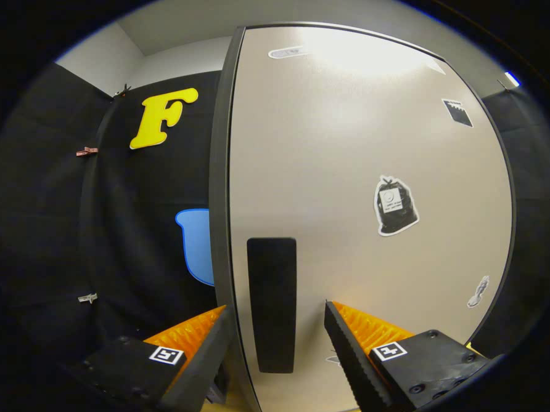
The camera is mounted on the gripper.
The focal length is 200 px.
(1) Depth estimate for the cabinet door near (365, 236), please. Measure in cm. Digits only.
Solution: 15.6
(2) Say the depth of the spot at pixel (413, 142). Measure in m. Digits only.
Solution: 0.162
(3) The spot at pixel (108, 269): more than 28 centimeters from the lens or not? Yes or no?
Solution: Yes.
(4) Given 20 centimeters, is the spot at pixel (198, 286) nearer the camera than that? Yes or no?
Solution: No.
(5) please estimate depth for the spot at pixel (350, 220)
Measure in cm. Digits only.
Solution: 15.7
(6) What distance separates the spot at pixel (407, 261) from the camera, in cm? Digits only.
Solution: 15.5
